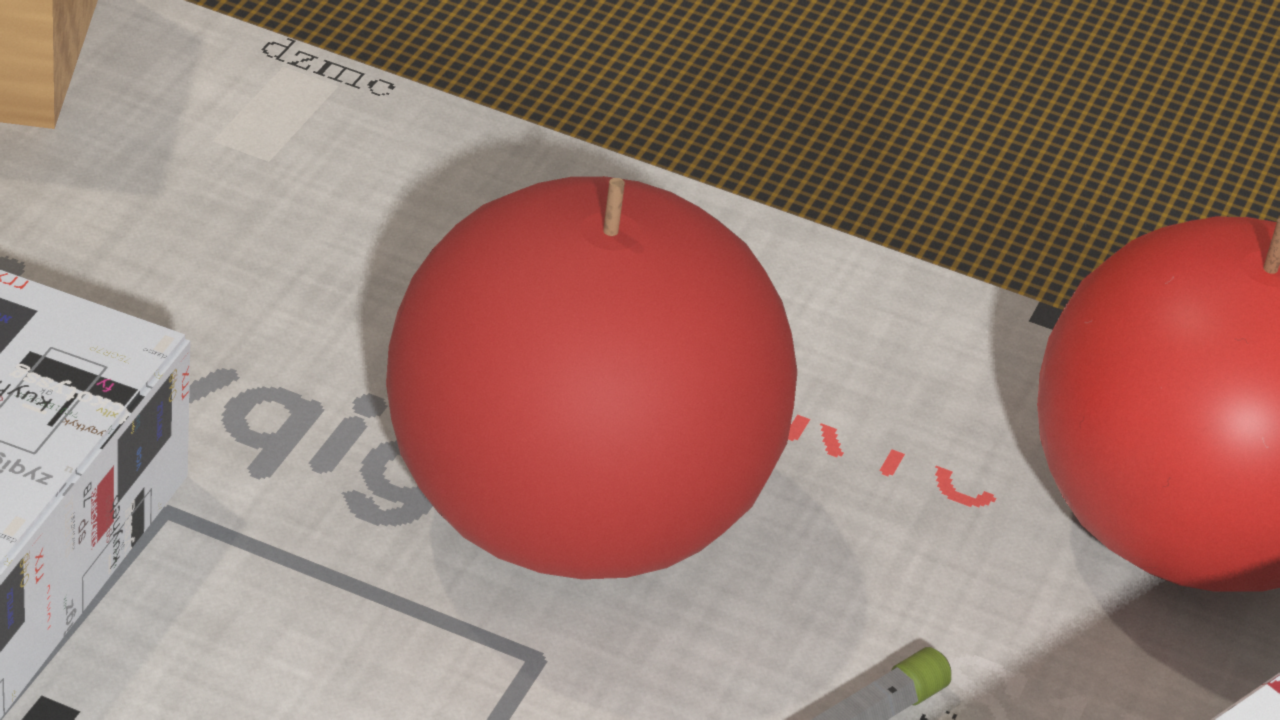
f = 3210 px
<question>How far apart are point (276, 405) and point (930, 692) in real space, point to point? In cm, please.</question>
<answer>13.2</answer>
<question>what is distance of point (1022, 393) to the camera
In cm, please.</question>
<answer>61.1</answer>
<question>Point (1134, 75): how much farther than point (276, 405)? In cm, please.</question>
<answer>130.1</answer>
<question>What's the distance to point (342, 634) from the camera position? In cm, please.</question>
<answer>54.4</answer>
